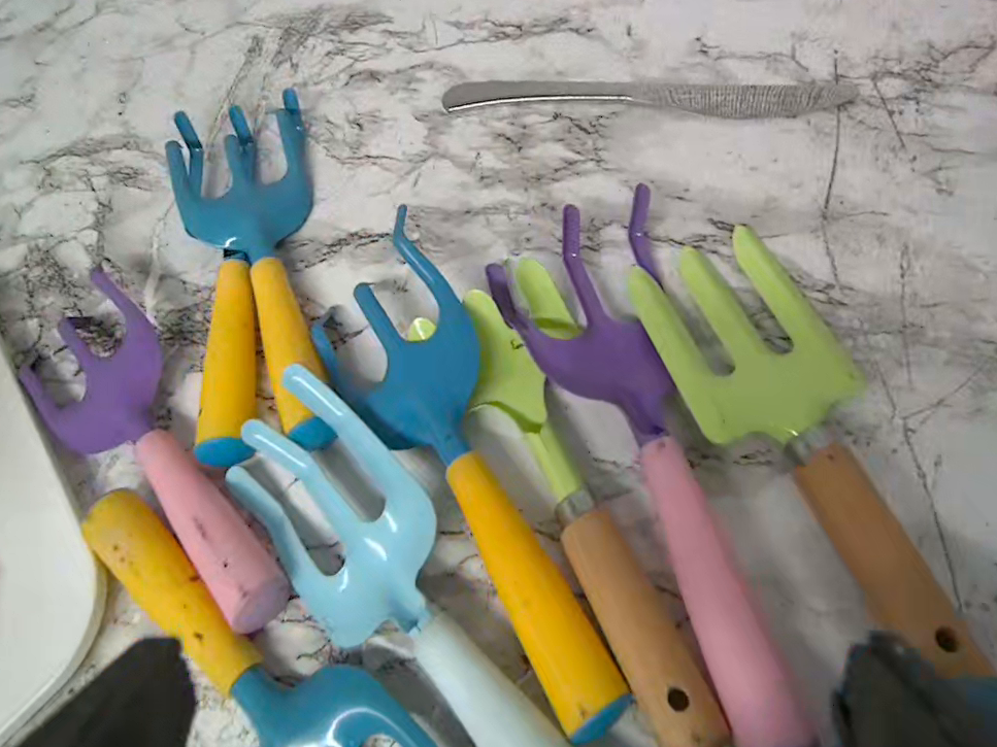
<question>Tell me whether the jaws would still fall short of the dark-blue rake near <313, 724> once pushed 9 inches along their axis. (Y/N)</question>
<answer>N</answer>
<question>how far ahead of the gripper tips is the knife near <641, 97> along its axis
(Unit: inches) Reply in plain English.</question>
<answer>Something like 13.1 inches.</answer>
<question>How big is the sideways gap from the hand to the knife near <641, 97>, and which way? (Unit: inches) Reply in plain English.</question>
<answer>From here, 2.7 inches right.</answer>
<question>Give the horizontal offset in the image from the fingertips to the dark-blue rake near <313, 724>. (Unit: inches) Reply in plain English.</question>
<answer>From here, 3.0 inches left.</answer>
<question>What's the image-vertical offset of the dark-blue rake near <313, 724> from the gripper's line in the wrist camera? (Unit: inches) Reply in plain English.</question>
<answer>Roughly 6.3 inches down.</answer>
